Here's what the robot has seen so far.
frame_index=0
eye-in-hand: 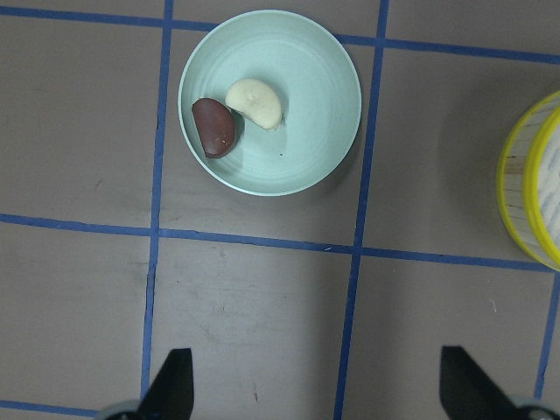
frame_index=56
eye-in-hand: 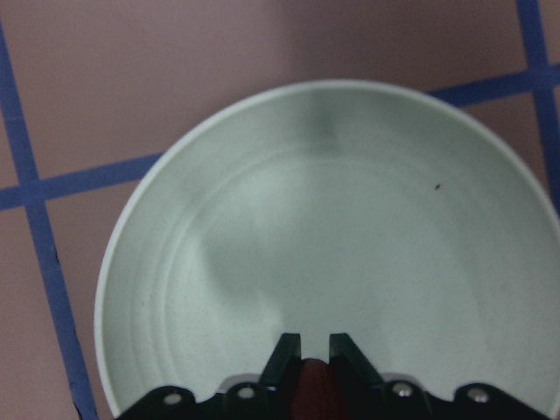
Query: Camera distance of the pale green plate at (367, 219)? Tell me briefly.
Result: 18.5 cm or so.
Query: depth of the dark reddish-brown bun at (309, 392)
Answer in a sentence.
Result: The dark reddish-brown bun at (309, 392) sits about 13.2 cm away.
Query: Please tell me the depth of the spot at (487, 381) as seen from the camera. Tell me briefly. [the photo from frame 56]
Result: 18.7 cm.
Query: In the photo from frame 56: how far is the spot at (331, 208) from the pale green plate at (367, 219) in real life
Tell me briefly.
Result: Best guess: 1.8 cm.
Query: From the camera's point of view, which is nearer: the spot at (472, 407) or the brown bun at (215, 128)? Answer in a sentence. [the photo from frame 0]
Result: It's the spot at (472, 407).
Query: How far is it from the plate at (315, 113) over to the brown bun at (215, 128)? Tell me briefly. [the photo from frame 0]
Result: About 11.7 cm.
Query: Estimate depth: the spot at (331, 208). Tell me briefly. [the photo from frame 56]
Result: Somewhere near 18.5 cm.
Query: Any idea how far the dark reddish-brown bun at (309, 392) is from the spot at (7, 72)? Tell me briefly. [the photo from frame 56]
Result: roughly 19.0 cm
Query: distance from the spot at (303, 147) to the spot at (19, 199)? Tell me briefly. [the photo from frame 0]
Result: approx 34.4 cm
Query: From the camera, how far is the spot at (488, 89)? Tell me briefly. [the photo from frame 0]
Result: About 46.0 cm from the camera.
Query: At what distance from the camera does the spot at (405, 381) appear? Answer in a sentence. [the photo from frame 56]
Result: It's 11.5 cm away.
